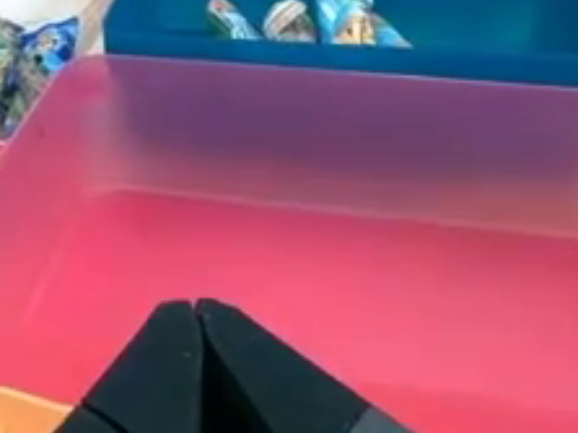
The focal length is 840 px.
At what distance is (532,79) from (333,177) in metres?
0.096

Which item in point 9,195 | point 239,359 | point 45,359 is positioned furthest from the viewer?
point 9,195

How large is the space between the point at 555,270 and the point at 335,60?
0.129 m

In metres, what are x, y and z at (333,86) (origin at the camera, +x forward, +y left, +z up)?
(0.377, -0.017, 0.056)

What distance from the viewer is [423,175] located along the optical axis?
0.399 meters

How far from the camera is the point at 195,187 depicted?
409mm

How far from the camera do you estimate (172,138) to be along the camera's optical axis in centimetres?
39.5

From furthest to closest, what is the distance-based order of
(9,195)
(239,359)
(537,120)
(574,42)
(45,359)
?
(574,42) → (537,120) → (9,195) → (45,359) → (239,359)

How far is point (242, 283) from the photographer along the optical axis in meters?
0.359

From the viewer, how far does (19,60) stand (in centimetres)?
46.1

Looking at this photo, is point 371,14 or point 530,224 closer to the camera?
point 530,224

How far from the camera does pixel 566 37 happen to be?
0.502m

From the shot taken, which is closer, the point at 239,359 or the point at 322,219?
the point at 239,359

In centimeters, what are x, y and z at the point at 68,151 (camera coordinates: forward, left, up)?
(37.2, 9.9, 2.9)

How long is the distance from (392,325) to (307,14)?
24.8 centimetres

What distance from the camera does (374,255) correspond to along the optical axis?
384mm

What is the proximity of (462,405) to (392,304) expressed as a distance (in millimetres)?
122

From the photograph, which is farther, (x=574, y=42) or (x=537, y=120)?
(x=574, y=42)

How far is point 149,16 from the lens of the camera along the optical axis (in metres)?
0.512

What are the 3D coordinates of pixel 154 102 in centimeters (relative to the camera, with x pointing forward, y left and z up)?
(38.5, 6.2, 5.2)

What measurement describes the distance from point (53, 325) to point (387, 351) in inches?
5.04

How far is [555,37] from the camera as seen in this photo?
519 mm

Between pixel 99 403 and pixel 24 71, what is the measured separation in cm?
41.8
